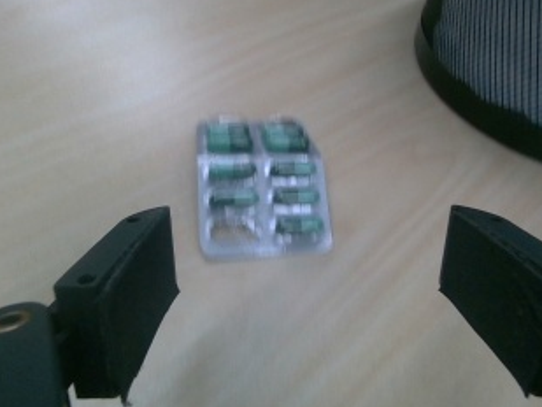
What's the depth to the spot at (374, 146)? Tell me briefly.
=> 21 centimetres from the camera.
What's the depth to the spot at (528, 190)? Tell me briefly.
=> 20 centimetres from the camera.
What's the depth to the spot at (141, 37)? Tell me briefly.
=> 25 centimetres from the camera.
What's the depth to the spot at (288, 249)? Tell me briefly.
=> 17 centimetres from the camera.
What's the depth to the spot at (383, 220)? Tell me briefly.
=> 18 centimetres from the camera.
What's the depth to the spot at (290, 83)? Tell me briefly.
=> 23 centimetres from the camera.
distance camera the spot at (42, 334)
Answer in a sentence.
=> It's about 6 centimetres away.
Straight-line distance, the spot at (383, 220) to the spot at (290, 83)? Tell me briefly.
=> roughly 10 centimetres
